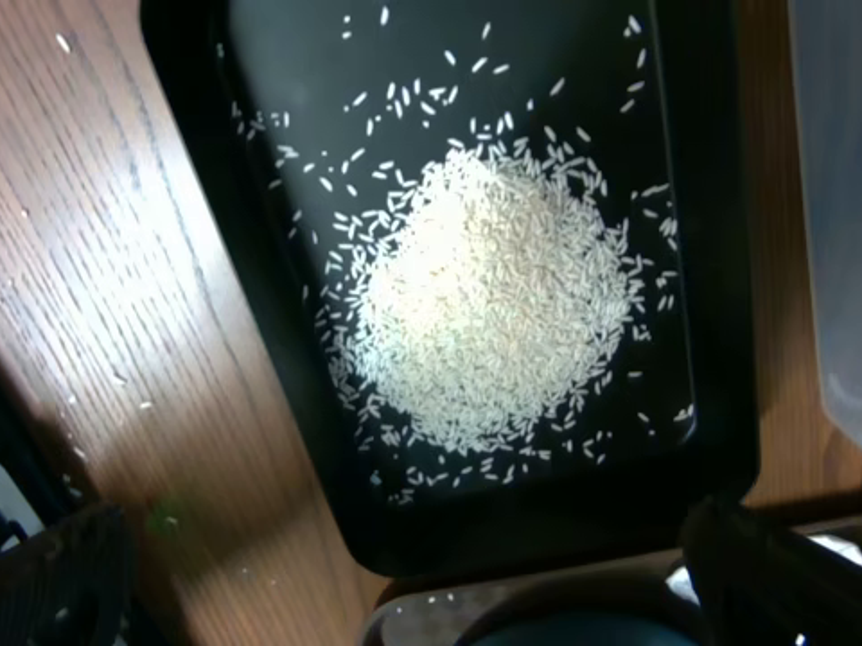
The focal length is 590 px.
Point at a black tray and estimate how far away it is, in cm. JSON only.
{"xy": [250, 54], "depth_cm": 22.6}
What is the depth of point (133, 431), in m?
0.300
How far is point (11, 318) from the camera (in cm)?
27.6
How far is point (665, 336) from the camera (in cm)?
26.9
